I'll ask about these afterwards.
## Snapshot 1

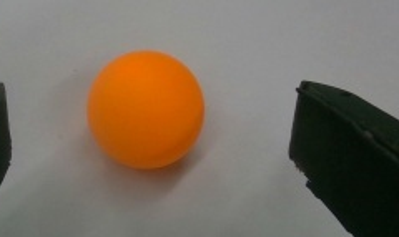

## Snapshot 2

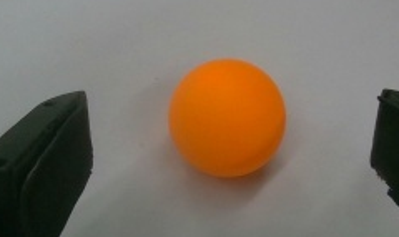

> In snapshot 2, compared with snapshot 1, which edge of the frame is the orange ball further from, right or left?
left
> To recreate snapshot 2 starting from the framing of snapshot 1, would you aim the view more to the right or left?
left
